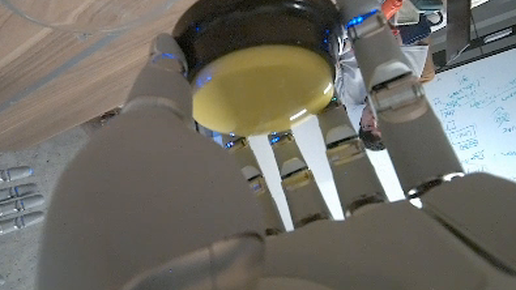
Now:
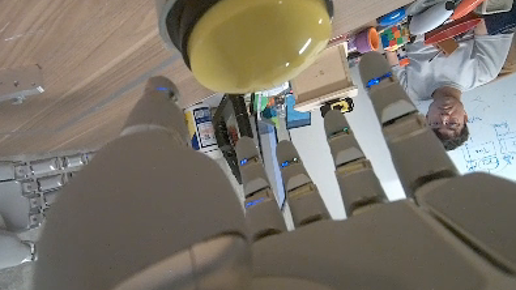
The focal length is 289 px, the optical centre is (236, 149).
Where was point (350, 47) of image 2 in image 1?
hidden
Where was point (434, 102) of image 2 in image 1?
[366, 106]
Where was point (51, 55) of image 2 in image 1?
out of view
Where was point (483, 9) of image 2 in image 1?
[395, 20]
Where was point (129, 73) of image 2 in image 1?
[42, 65]
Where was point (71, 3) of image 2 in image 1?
out of view
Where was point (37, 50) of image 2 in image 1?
out of view
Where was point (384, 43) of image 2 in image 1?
hidden
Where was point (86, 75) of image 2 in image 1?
out of view
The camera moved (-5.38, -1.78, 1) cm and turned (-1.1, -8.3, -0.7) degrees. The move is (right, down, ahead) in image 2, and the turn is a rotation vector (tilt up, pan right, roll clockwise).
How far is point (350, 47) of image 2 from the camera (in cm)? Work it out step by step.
Same point in image 1: hidden, so can't triangulate
Depth by eye ≈ 85.8 cm
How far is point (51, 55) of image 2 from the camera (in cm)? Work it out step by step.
Same point in image 1: out of view, so can't triangulate
Depth by eye ≈ 34.5 cm
